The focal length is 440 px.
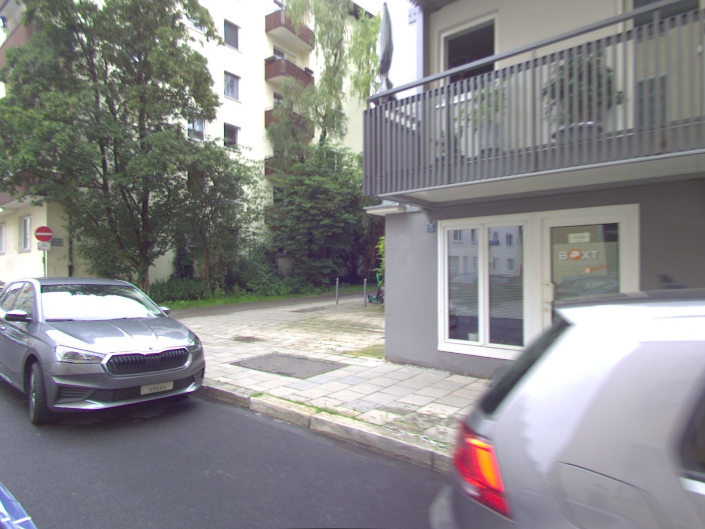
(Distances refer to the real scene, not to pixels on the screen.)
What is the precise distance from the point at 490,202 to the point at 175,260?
60.6 feet

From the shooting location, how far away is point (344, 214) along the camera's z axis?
2103 centimetres

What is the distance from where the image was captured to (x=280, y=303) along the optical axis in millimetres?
17990

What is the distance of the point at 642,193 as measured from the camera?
4.79 metres

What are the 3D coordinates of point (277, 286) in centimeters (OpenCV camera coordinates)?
(-342, 98, 1992)

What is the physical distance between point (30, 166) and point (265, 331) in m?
10.1

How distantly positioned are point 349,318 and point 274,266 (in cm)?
1026

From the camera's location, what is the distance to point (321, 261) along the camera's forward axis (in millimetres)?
21729

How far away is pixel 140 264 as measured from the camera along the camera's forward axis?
15728mm

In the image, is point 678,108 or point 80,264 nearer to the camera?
point 678,108

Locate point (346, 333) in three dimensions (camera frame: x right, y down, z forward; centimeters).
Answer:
(-15, 152, 987)

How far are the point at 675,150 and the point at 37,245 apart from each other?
19.4 meters

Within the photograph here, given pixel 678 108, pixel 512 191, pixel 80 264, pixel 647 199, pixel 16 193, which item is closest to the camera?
pixel 678 108

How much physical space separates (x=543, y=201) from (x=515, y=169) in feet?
4.98

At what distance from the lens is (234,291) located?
21046 millimetres

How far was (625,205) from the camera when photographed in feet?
15.9

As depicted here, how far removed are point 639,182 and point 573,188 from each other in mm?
610

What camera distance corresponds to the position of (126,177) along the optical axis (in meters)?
14.5

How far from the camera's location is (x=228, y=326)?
11429 mm

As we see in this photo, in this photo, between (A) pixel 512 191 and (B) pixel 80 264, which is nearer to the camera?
(A) pixel 512 191

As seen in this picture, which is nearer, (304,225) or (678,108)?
(678,108)

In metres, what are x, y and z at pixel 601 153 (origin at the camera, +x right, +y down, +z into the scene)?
(2.05, -0.89, 3.73)

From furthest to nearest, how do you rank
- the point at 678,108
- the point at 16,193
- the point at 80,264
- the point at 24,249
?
the point at 24,249, the point at 80,264, the point at 16,193, the point at 678,108
